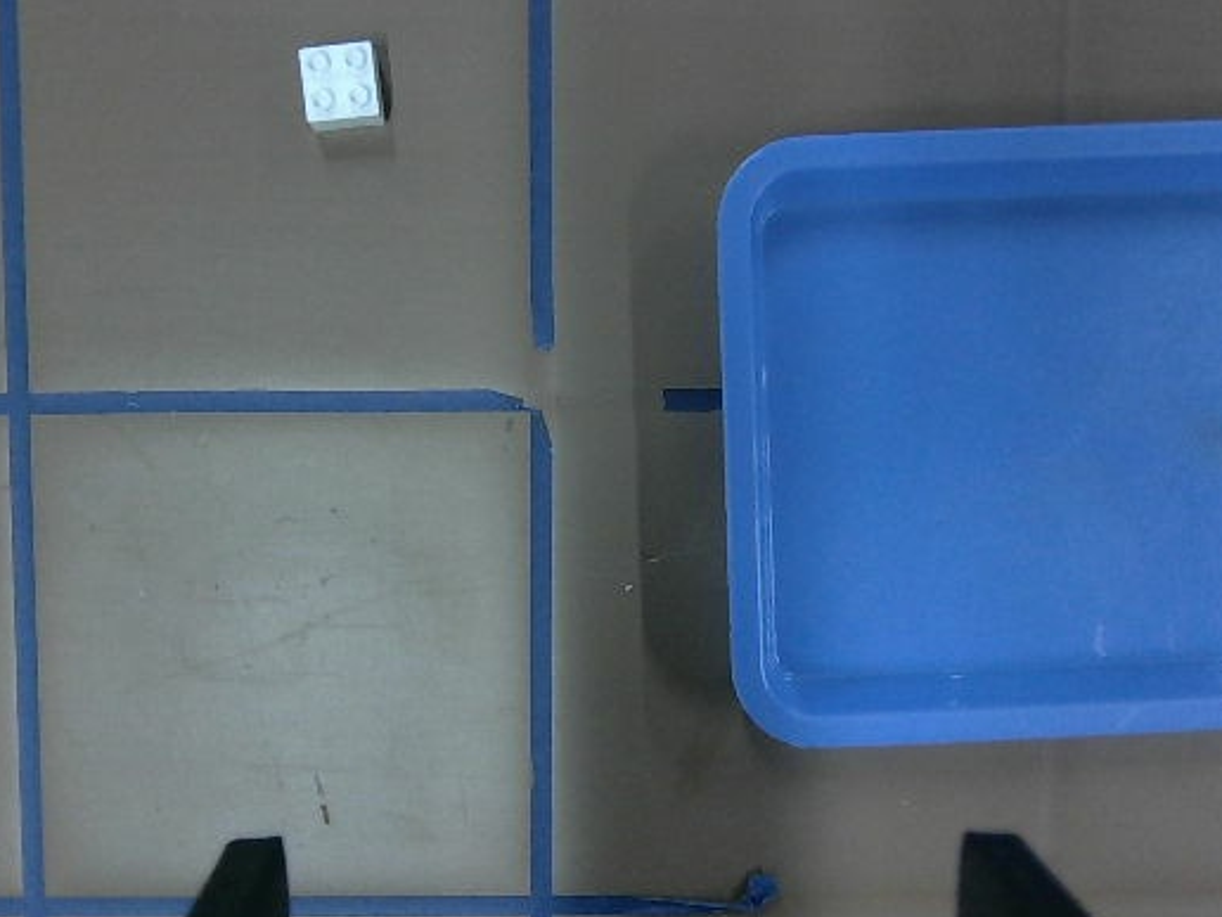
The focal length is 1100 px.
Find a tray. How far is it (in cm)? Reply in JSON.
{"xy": [1007, 342], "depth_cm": 50.4}
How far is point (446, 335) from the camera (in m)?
0.51
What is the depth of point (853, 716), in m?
0.49
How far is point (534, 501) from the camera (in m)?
0.51
